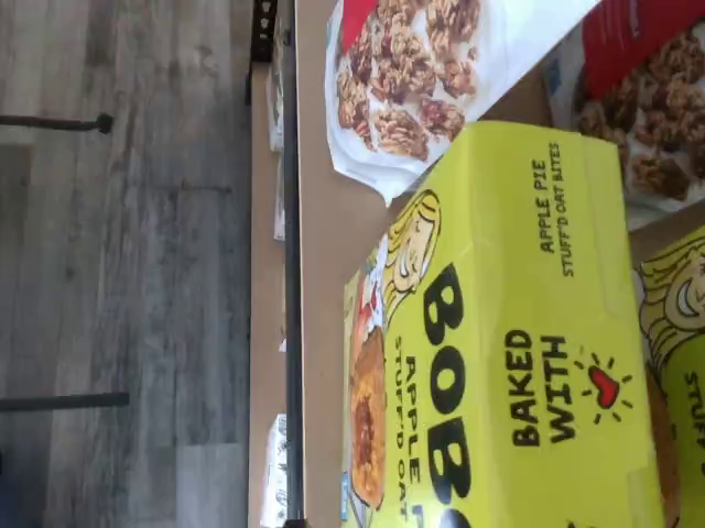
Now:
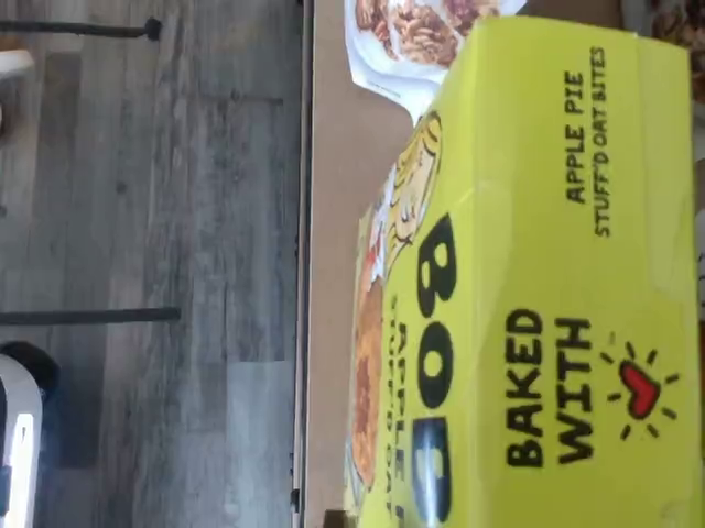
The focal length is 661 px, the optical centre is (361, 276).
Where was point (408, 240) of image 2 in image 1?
[410, 290]
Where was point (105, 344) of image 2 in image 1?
[50, 432]
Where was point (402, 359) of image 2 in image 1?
[412, 384]
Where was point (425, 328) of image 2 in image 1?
[436, 353]
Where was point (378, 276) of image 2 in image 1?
[376, 326]
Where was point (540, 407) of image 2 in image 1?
[534, 401]
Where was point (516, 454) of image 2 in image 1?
[519, 437]
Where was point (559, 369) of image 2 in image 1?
[545, 373]
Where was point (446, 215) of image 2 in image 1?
[450, 264]
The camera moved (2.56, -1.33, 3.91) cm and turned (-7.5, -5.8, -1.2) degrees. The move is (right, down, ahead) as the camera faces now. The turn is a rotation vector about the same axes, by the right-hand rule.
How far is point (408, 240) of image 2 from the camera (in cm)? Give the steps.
Same point in image 1: (410, 290)
Lens distortion: small
With the camera's turn undone = (410, 290) rotated by (7.5, 5.8, 1.2) degrees = (479, 204)
Shift in x = 479 − 408 = 71 px
Pixels from centre = 479 − 361 = 118 px
Depth = (focal length × move right − pixels from centre × move ahead) / shift = (661 × 2.56 − 118 × 3.91) / 71 = (1692.16 − 461.38) / 71 = 1230.78 / 71 = 17.3 cm
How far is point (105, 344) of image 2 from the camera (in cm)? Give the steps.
Same point in image 1: (50, 432)
Lens distortion: small
With the camera's turn undone = (50, 432) rotated by (7.5, 5.8, 1.2) degrees = (132, 333)
Shift in x = 132 − 105 = 27 px
Pixels from centre = 132 − 361 = -229 px
Depth = (focal length × move right − pixels from centre × move ahead) / shift = (661 × 2.56 − (-229) × 3.91) / 27 = (1692.16 − (-895.39)) / 27 = 2587.55 / 27 = 95.8 cm
